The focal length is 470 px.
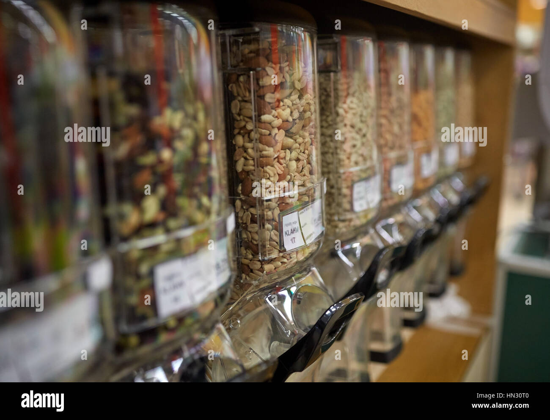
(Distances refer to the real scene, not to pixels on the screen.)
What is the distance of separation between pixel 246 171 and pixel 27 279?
271mm

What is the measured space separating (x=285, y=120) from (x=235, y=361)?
0.25m

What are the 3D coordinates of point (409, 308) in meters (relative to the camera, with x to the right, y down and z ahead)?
(0.31, 0.23, 1.10)

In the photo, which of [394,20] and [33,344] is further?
[394,20]

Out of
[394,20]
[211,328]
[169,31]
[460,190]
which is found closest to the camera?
[169,31]

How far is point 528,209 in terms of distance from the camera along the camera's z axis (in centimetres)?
418

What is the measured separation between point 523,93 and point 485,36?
1.86 feet

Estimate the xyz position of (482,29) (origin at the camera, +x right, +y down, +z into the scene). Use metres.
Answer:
(0.42, -0.37, 0.97)

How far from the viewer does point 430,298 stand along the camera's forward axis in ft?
4.36

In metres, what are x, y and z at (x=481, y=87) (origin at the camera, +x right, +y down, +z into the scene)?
(0.62, -0.37, 1.42)

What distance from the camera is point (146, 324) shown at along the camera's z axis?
1.09ft

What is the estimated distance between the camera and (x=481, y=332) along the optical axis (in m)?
1.33

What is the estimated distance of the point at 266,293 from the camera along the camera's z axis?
21.5 inches

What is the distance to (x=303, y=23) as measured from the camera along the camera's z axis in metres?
0.53

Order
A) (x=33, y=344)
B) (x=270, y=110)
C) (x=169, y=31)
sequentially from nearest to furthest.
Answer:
(x=33, y=344) < (x=169, y=31) < (x=270, y=110)

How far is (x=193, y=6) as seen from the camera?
0.36 metres

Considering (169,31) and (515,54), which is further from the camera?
(515,54)

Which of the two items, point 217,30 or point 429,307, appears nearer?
point 217,30

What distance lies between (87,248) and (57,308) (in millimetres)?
41

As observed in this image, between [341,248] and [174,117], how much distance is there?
0.42 meters

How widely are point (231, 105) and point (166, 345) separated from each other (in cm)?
26

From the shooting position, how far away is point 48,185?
0.28m

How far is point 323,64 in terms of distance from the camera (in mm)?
661
